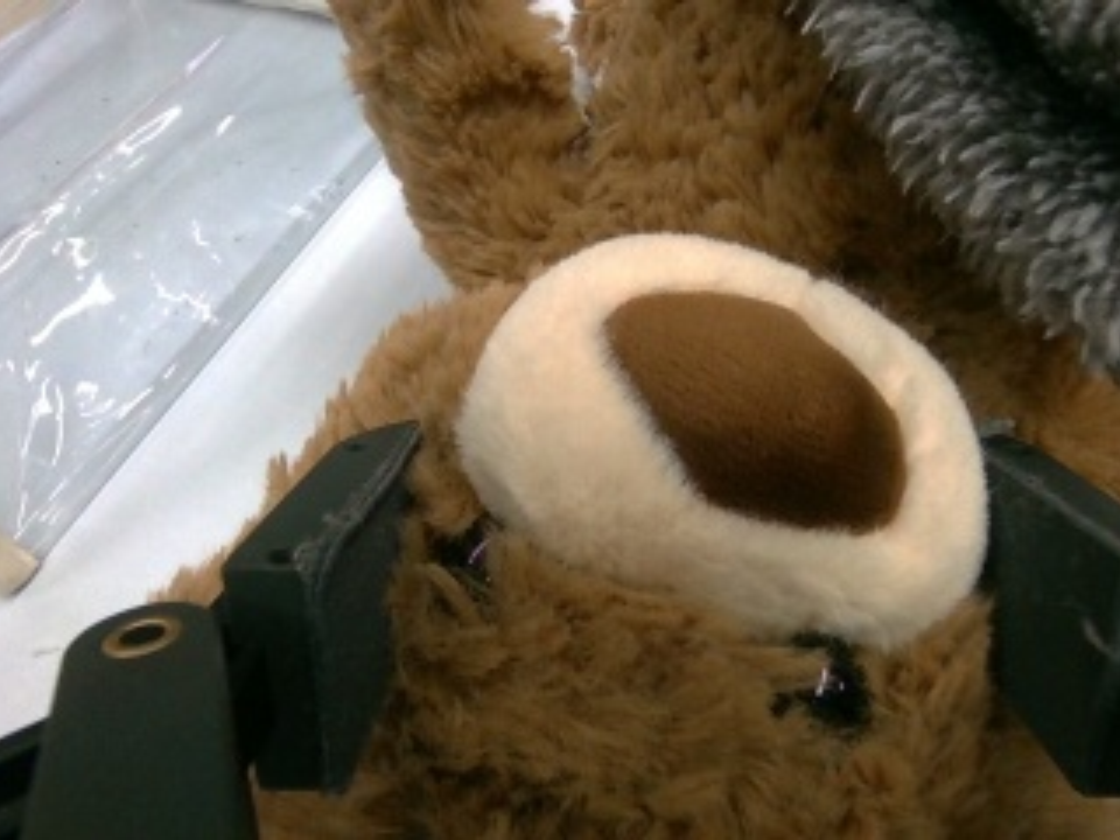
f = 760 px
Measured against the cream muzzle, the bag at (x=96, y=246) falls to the left in the image.
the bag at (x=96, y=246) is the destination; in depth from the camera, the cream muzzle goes farther
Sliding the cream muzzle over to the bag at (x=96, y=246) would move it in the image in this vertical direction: up.
